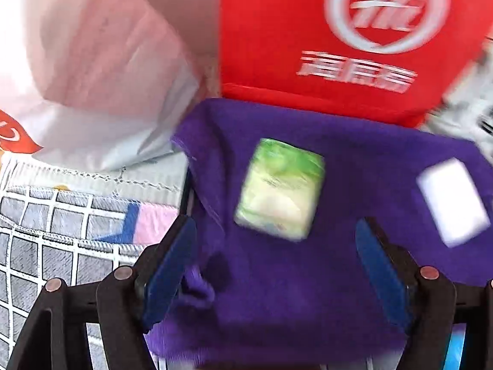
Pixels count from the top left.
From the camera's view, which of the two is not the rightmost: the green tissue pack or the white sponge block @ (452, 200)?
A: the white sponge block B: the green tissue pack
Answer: B: the green tissue pack
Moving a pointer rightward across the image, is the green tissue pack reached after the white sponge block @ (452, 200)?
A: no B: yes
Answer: A: no
